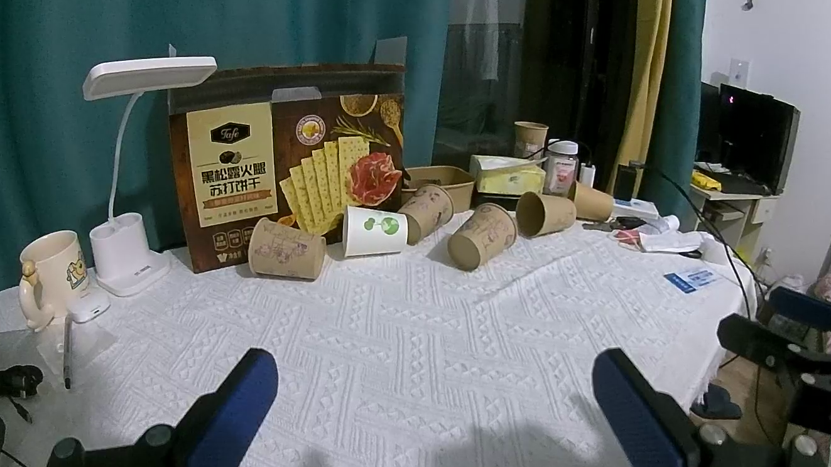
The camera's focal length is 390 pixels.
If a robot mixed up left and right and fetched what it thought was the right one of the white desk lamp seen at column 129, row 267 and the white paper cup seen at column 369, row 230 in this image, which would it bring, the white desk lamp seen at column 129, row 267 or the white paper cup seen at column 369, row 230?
the white desk lamp
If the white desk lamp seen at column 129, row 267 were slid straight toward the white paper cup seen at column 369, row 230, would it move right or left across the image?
right
